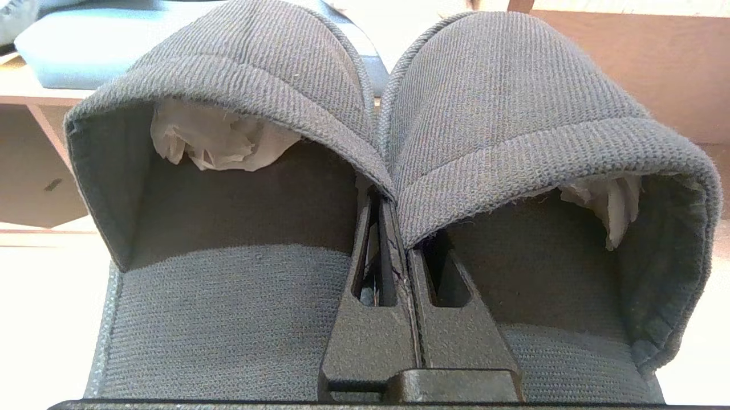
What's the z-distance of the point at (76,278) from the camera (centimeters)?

85.2

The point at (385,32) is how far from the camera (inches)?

22.4

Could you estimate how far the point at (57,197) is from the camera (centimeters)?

92.3

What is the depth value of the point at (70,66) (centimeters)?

59.8

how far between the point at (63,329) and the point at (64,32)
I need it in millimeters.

593

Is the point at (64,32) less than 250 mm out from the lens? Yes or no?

no

